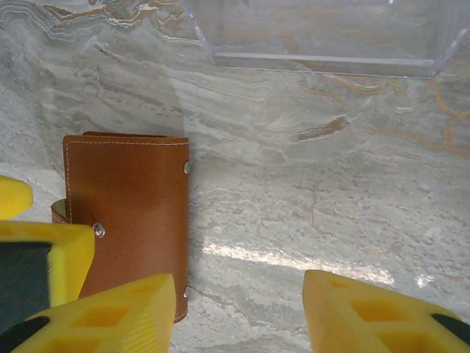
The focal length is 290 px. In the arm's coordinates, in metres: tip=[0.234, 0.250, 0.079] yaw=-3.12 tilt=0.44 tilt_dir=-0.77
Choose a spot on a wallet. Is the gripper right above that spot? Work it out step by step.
Wallet: pixel (128, 213)
Spot straight below the gripper: (276, 226)
Offset right in the picture ≈ -0.074 m
Offset up in the picture ≈ 0.009 m
Picture right, in the arm's axes = (cos(yaw), sin(yaw)) = (cos(-3.12), sin(-3.12)) = (-1.000, -0.022)
Picture up, in the arm's axes = (-sin(yaw), cos(yaw)) = (0.022, -1.000)
Move = offset right × picture right + offset up × picture up = -0.074 × (-1.000, -0.022) + 0.009 × (0.022, -1.000) = (0.074, -0.007) m
Target = tip + move = (0.234, 0.250) + (0.074, -0.007) = (0.308, 0.243) m
Distance to move = √(0.074² + (-0.007)²) = 0.074 m
Lined up (within 0.02 m)? 0.074 ≥ 0.02, so no
